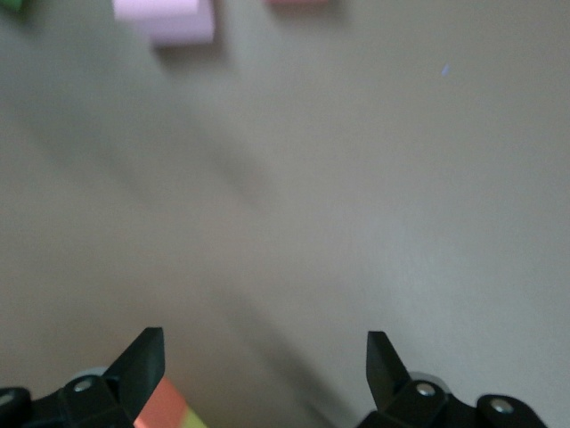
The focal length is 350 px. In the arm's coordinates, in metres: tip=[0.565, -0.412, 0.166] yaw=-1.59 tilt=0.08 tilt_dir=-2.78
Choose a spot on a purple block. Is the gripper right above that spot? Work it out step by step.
Purple block: pixel (169, 22)
Going straight down, the gripper lands at: (272, 254)
Gap right in the picture: about -0.072 m
Gap up in the picture: about 0.193 m
Picture right, in the arm's axes = (cos(yaw), sin(yaw)) = (cos(-1.59), sin(-1.59)) = (-0.019, -1.000)
Picture up, in the arm's axes = (-sin(yaw), cos(yaw)) = (1.000, -0.019)
Move = gap right * picture right + gap up * picture up = -0.072 * (-0.019, -1.000) + 0.193 * (1.000, -0.019) = (0.194, 0.068) m
Goal = tip + move = (0.565, -0.412) + (0.194, 0.068) = (0.759, -0.344) m
Distance to move = sqrt(0.194^2 + 0.068^2) = 0.206 m
Lined up (within 0.02 m)? 0.206 >= 0.02, so no
